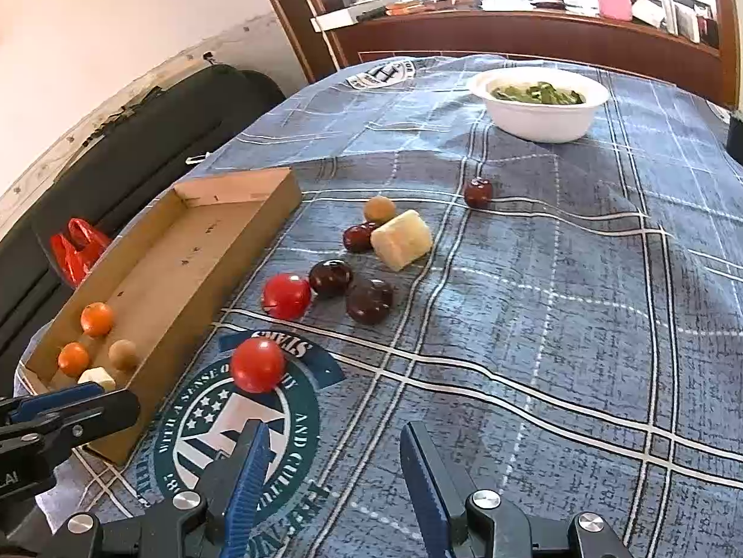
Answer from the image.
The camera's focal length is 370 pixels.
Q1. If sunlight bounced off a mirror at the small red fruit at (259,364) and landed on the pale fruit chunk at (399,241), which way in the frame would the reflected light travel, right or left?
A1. Right

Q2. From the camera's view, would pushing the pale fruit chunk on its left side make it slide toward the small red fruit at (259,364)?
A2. No

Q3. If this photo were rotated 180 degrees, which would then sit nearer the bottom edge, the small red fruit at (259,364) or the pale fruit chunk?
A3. The pale fruit chunk

